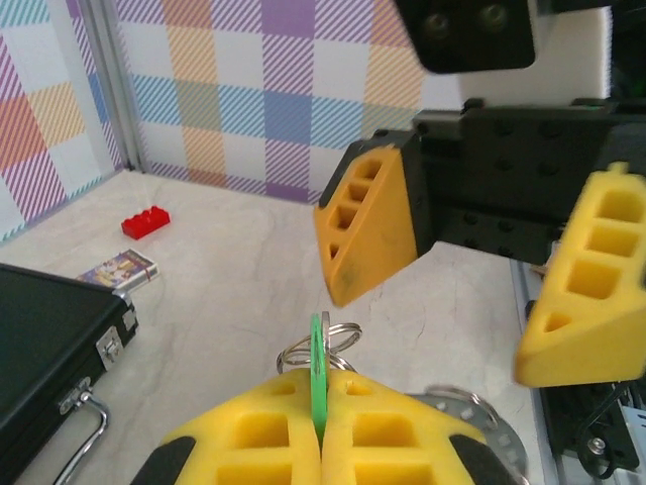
Depth-wise, the spot at (218, 52) or the spot at (594, 360): which comes first? The spot at (594, 360)
Estimate the true distance between the spot at (142, 310) and the spot at (594, 360). 472 millimetres
Check which of the spot at (142, 310) and the spot at (418, 99) is farther from the camera. The spot at (418, 99)
